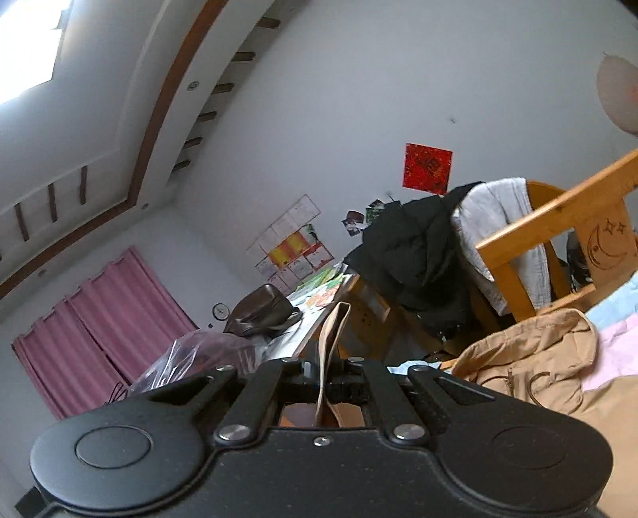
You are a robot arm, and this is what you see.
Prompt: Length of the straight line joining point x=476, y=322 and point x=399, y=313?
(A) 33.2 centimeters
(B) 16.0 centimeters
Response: (A) 33.2 centimeters

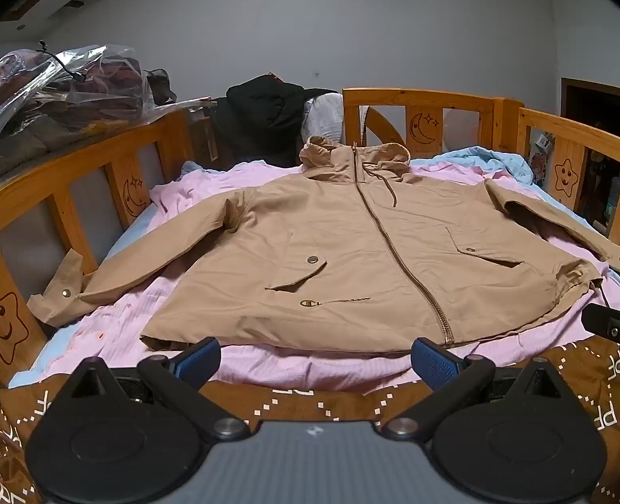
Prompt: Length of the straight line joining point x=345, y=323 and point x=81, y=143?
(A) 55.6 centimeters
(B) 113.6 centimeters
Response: (A) 55.6 centimeters

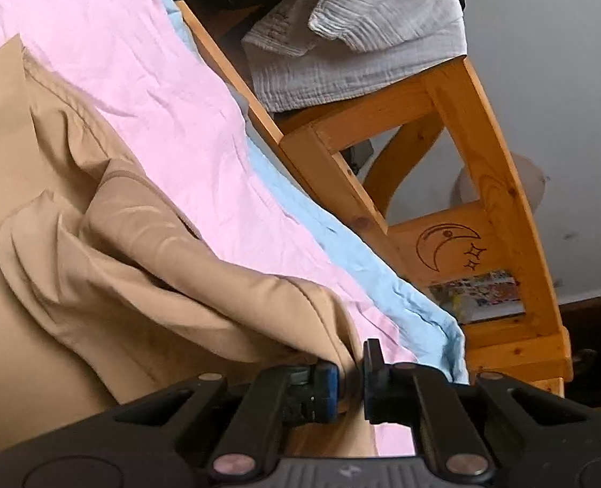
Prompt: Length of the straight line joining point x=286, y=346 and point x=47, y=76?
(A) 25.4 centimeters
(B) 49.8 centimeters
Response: (A) 25.4 centimeters

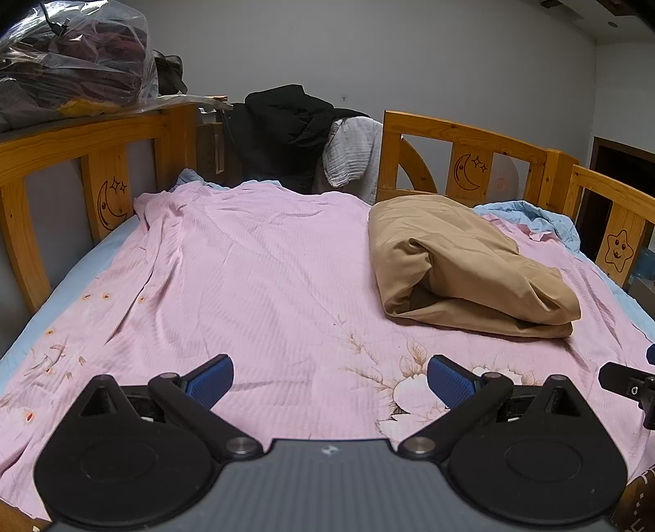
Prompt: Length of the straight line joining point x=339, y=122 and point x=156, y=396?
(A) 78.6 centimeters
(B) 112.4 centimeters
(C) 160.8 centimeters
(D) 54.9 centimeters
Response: (B) 112.4 centimeters

